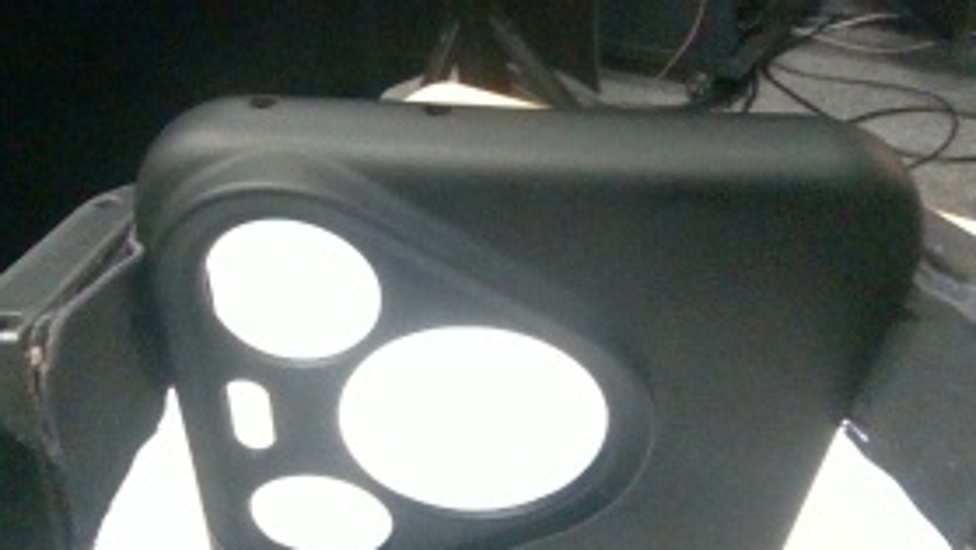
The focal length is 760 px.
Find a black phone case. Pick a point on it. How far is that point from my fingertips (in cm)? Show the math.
Where the fingertips would meet: pixel (474, 224), depth: about 11.2 cm
Black phone case: pixel (515, 341), depth: about 7.8 cm
Ahead = object depth - fingertip depth = 7.8 - 11.2 = -3.4 cm
Right of the fingertips: about 0.2 cm
Down from the fingertips: about 1.0 cm
Total distance = sqrt(ahead^2 + right^2 + down^2) = sqrt((-3.4)^2 + 0.2^2 + 1.0^2) = 3.5 cm
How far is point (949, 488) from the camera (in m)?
0.07
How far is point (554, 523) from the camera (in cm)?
8.8
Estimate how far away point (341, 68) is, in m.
1.52
